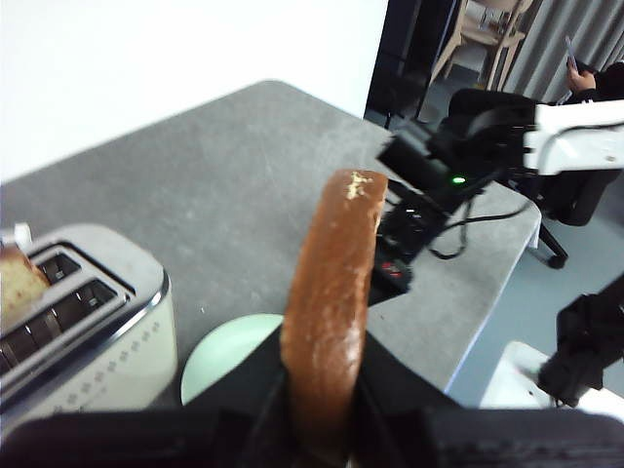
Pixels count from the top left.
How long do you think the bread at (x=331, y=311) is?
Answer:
6.3 centimeters.
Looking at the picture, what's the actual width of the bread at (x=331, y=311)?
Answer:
1.7 centimeters.
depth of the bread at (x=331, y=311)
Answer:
8.4 centimeters.
